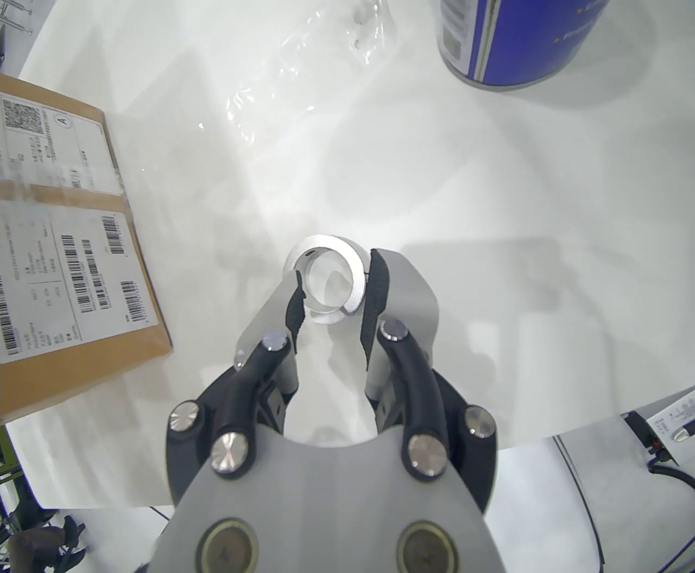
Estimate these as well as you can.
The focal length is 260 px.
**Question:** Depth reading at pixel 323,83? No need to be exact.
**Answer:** 141mm

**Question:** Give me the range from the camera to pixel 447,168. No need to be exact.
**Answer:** 121mm

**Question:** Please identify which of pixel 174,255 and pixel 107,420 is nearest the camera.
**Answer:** pixel 174,255

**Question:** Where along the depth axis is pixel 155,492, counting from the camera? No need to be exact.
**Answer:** 245mm

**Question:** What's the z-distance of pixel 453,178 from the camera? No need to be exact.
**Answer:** 120mm

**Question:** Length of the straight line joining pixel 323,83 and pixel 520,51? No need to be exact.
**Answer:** 97mm

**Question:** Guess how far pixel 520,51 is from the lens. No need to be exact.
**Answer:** 85mm

